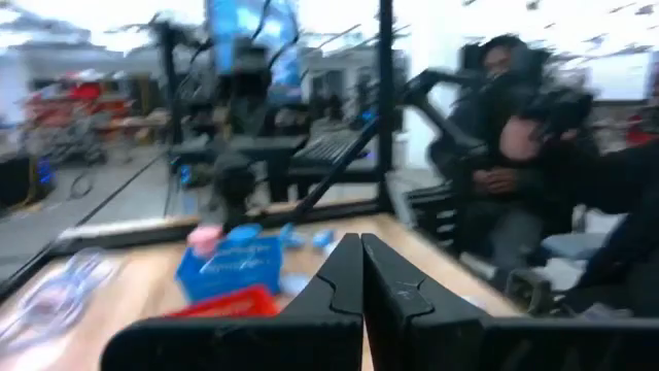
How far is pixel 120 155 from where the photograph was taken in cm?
444.2

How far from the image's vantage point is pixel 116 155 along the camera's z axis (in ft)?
14.556

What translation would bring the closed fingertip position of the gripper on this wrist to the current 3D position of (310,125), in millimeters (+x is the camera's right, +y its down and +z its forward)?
(-47, -124, 445)

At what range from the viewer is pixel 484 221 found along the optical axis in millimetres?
1279

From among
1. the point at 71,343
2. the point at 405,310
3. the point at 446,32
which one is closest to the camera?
the point at 405,310

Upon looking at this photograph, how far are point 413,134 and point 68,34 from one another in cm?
435.6

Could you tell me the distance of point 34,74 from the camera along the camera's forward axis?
3931mm

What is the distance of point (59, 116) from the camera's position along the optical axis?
410.6 centimetres

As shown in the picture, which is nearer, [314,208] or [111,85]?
[314,208]

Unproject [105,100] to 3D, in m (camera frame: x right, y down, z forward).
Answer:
(-2.912, -1.130, 4.237)

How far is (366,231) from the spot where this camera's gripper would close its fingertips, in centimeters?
62.9

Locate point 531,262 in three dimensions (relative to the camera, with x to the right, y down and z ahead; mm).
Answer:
(724, 268, 1202)

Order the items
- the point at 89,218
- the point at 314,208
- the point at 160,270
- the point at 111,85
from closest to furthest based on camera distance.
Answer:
1. the point at 160,270
2. the point at 314,208
3. the point at 89,218
4. the point at 111,85

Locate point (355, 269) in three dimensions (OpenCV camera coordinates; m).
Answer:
(0.005, 0.019, 0.078)

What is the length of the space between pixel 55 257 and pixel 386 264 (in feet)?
2.589

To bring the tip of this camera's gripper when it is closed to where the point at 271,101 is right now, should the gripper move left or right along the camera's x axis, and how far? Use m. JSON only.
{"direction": "left", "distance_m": 0.103}

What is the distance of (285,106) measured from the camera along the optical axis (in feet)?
1.745

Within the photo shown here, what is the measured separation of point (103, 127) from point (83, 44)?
3.268 ft

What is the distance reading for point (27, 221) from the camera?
10.126 ft

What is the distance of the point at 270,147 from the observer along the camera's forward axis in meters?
1.047

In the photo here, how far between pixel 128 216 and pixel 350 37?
336.9 centimetres

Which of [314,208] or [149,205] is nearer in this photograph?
[314,208]

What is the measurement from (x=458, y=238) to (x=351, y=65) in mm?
4051

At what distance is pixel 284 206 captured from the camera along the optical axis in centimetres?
88.4

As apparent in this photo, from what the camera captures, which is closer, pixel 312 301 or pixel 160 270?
pixel 312 301

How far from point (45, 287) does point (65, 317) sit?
98 millimetres

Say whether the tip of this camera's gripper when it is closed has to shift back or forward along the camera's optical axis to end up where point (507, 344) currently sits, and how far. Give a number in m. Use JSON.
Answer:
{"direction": "back", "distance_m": 0.073}
